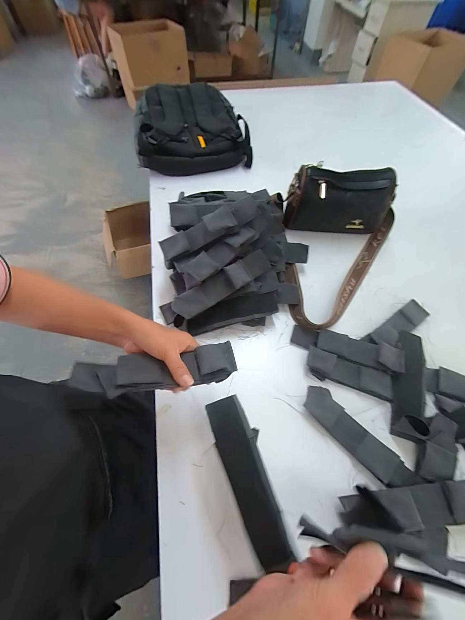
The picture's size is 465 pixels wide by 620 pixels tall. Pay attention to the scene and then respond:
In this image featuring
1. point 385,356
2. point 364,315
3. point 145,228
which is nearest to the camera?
point 385,356

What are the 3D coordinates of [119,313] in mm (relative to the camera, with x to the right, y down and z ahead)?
(-146, 4, 311)

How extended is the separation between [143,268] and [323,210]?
1144 millimetres

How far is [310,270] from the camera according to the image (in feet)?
1.900

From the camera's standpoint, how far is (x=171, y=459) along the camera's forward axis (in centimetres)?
37.2

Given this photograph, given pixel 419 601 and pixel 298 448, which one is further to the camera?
pixel 298 448

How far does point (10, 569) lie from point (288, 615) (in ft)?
0.655

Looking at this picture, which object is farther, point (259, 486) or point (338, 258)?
point (338, 258)

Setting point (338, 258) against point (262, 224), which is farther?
point (338, 258)

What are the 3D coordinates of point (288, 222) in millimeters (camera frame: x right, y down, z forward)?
(147, -228, 627)

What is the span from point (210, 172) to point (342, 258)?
51.3 centimetres

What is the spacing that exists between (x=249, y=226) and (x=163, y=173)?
0.516m

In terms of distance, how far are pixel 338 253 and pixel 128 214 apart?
1447mm

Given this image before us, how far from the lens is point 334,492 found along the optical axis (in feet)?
1.135

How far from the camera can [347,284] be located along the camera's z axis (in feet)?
1.822

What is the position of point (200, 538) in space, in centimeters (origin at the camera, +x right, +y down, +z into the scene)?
(-4.4, 31.5, 33.1)

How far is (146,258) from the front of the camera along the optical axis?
141.4 cm

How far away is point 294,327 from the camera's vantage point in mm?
496

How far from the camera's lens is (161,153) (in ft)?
2.402

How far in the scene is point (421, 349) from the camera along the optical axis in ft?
1.536

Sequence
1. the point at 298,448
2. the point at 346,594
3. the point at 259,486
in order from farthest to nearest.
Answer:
1. the point at 298,448
2. the point at 259,486
3. the point at 346,594

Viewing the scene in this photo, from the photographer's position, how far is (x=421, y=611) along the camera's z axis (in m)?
0.175

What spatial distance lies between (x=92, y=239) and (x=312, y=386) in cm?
198.6
